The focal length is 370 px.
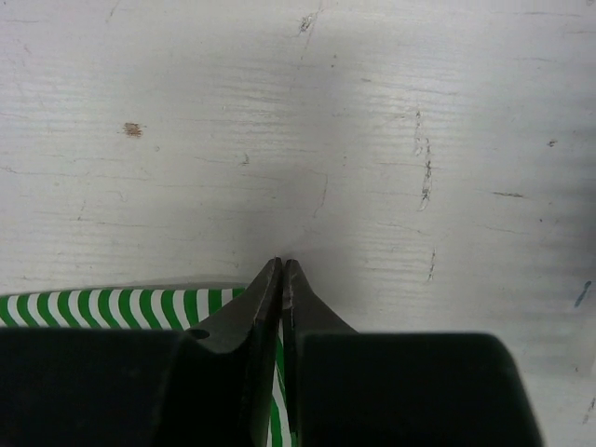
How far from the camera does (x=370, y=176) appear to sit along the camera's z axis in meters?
0.14

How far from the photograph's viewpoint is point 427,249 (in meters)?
0.14

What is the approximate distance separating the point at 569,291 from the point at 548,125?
6.8 centimetres

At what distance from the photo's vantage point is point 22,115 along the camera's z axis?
5.38 inches

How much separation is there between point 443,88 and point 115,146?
12.2 centimetres

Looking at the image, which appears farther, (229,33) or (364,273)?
(364,273)

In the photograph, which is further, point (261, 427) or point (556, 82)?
point (556, 82)

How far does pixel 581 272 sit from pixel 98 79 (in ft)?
0.65

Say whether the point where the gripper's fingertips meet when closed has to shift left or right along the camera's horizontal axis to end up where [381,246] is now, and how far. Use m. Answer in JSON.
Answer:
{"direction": "right", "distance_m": 0.039}

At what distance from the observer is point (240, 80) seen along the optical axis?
0.13m

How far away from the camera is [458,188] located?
136mm

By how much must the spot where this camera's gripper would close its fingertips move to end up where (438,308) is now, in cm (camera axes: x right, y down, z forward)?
(6.5, 1.7, 0.3)

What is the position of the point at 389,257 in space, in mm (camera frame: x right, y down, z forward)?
(37, 11, 146)

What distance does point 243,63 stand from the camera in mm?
127

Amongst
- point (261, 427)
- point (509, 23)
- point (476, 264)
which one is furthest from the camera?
point (476, 264)

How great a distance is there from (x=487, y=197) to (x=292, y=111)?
8.0cm

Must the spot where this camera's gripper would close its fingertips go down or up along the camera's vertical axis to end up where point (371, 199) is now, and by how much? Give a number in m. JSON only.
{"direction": "up", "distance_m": 0.028}

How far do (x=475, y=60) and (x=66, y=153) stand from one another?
154 mm

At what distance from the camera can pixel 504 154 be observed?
13.1cm

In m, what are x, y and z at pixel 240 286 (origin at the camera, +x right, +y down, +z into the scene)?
(-0.024, 0.024, 0.154)

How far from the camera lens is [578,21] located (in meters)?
0.12

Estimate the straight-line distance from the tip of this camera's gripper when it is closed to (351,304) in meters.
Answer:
0.03

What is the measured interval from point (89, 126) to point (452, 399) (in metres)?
0.15

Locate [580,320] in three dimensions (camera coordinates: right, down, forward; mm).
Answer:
(118, 38, 150)

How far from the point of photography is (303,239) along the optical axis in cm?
14.6

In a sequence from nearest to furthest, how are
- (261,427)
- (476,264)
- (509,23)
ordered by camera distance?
(261,427), (509,23), (476,264)

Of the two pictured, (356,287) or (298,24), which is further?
(356,287)
